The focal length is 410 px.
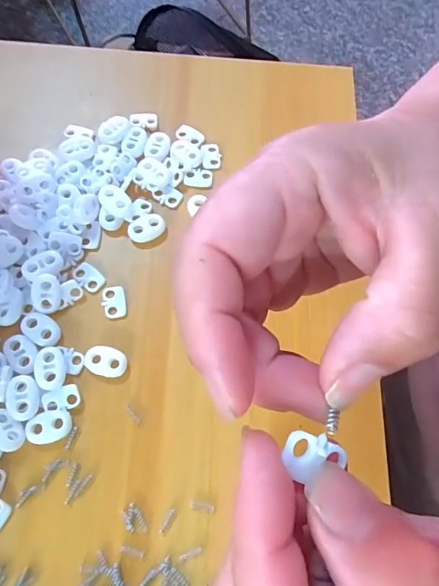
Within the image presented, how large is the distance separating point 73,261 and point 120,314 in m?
0.043

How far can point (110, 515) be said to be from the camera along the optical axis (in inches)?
7.84

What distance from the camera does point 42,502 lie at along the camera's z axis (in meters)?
0.198

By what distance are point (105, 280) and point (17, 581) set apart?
5.91 inches

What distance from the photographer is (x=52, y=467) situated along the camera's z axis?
0.204 meters

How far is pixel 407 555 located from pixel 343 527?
0.044 feet

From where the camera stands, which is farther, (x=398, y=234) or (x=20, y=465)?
(x=20, y=465)

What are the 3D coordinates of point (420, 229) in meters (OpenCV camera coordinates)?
(0.050, -0.016, 0.103)

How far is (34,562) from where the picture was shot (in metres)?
0.191

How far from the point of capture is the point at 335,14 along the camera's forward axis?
1.099m

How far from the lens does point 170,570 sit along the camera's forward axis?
191mm

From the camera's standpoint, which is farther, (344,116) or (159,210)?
(344,116)

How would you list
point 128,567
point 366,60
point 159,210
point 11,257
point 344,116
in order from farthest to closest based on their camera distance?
point 366,60
point 344,116
point 159,210
point 11,257
point 128,567

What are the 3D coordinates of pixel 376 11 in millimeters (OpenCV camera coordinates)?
(422, -755, 1106)

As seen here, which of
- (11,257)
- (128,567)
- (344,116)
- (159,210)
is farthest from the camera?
(344,116)

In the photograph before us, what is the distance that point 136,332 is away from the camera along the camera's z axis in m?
0.230

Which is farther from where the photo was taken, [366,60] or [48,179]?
[366,60]

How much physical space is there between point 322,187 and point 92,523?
18.6 cm

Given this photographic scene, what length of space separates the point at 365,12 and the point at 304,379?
131.5 centimetres

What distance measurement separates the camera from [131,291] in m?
0.239

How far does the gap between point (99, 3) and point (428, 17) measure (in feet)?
2.915

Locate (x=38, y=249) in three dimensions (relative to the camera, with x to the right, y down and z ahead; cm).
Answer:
(-10.3, -2.5, 23.5)

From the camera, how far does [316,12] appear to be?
1.100 metres
